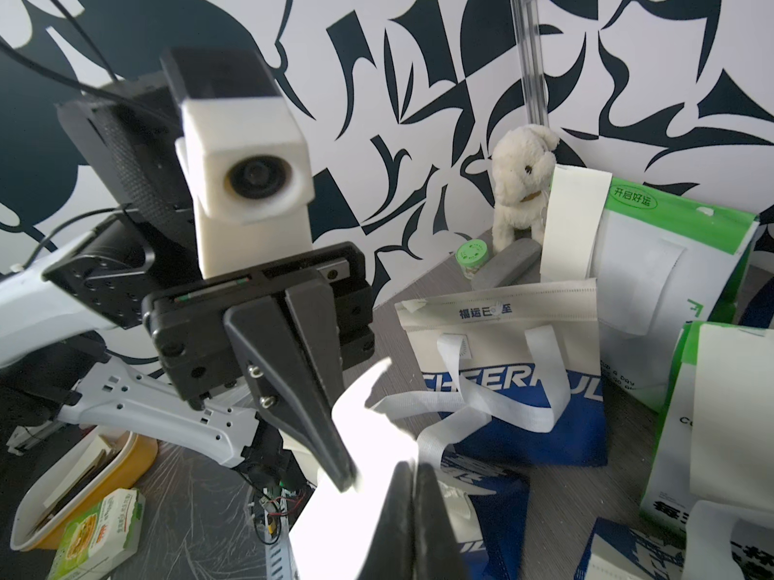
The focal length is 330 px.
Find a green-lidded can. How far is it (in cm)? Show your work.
Location: (472, 254)
Edge pixels: (461, 268), (484, 242)
Apparent size = √((484 − 461)² + (268 − 242)²) = 35 px
True size ≈ 7.2 cm
Distance from the camera = focal length × true size ÷ apparent size = 330 × 7.2 ÷ 35 = 67.9 cm
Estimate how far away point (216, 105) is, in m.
0.100
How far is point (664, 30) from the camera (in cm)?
44.9
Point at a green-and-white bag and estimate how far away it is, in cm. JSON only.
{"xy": [662, 254], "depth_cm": 30.4}
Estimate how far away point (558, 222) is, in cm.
39.7
